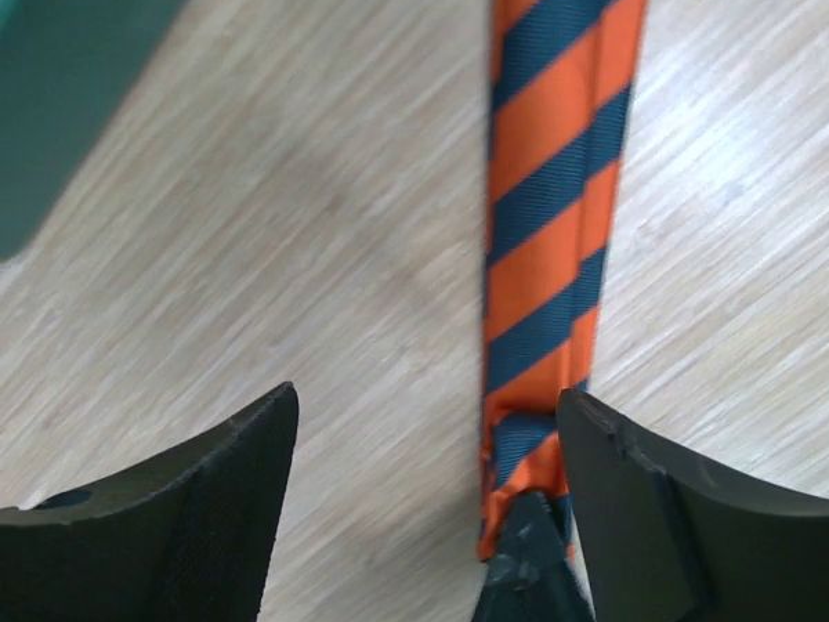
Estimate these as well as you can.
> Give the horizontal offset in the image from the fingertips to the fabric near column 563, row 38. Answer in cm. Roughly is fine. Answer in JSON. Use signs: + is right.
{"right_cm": 4}
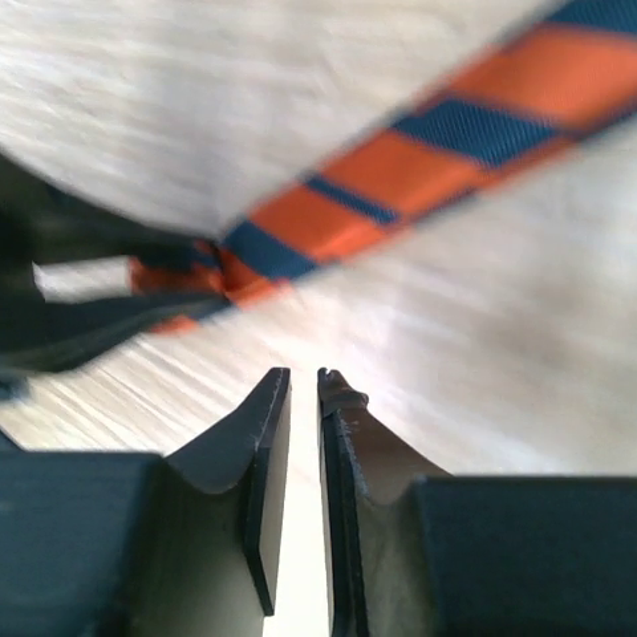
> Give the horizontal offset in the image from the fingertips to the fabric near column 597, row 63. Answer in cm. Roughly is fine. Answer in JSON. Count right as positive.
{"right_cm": 8}
